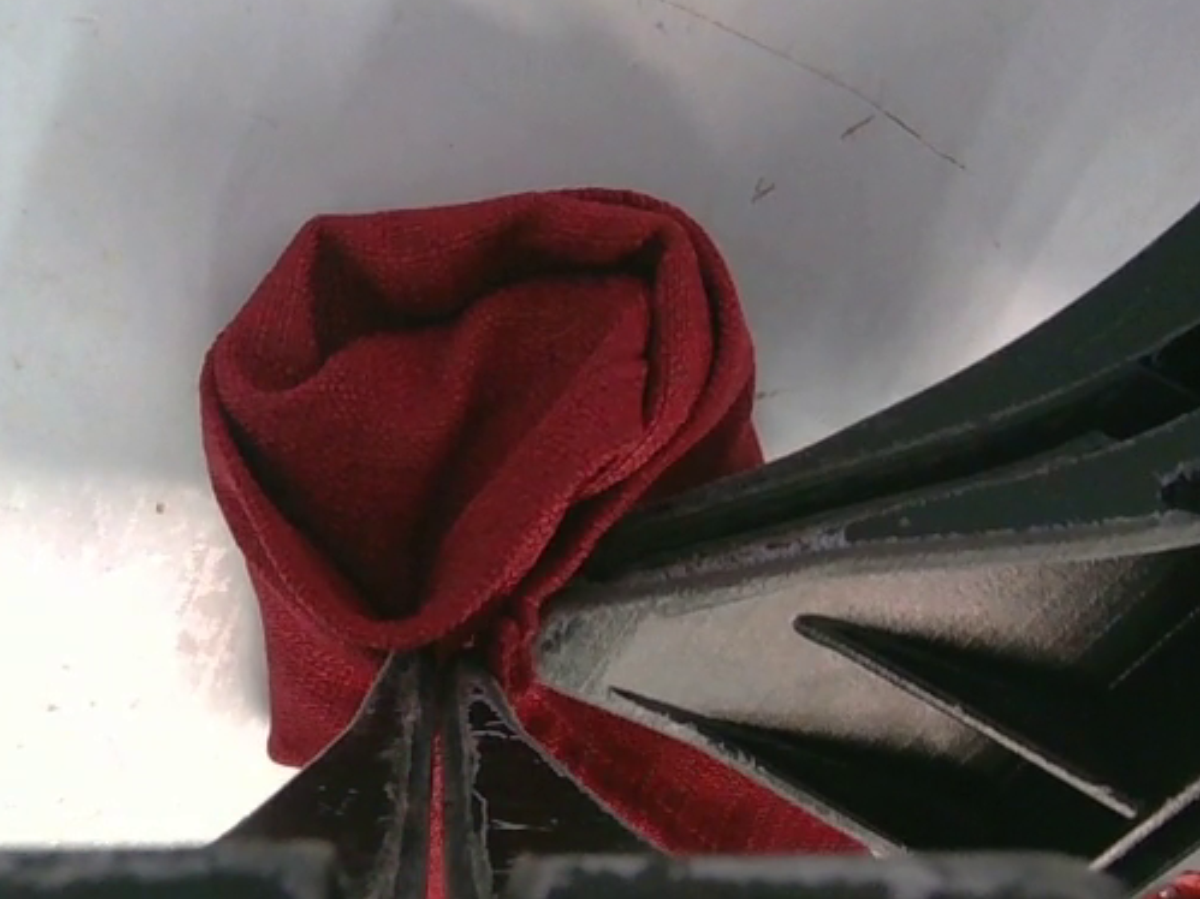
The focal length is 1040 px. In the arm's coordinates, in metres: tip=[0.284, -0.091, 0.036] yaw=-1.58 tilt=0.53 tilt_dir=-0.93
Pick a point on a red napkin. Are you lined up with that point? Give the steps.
Red napkin: pixel (482, 368)
Going straight down, the gripper lands at: (373, 569)
Error right in the image ≈ 0.009 m
Error up in the image ≈ 0.043 m
Image right, in the arm's axes = (cos(yaw), sin(yaw)) = (cos(-1.58), sin(-1.58)) = (-0.009, -1.000)
Image up, in the arm's axes = (-sin(yaw), cos(yaw)) = (1.000, -0.009)
Move = error right × image right + error up × image up = 0.009 × (-0.009, -1.000) + 0.043 × (1.000, -0.009) = (0.043, -0.009) m
Target = tip + move = (0.284, -0.091) + (0.043, -0.009) = (0.327, -0.100) m
Distance to move = √(0.043² + (-0.009)²) = 0.044 m
Lined up (within 0.02 m)? 0.044 ≥ 0.02, so no
